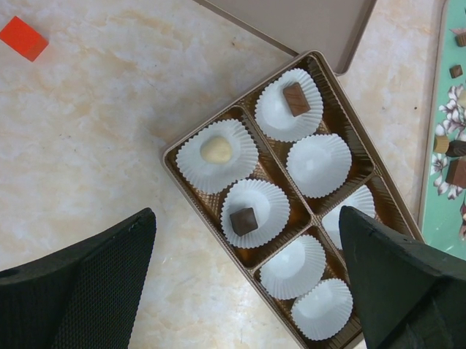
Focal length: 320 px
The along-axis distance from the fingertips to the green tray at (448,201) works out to 187 mm.
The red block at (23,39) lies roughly 278 mm from the fingertips.
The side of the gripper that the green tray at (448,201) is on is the right.
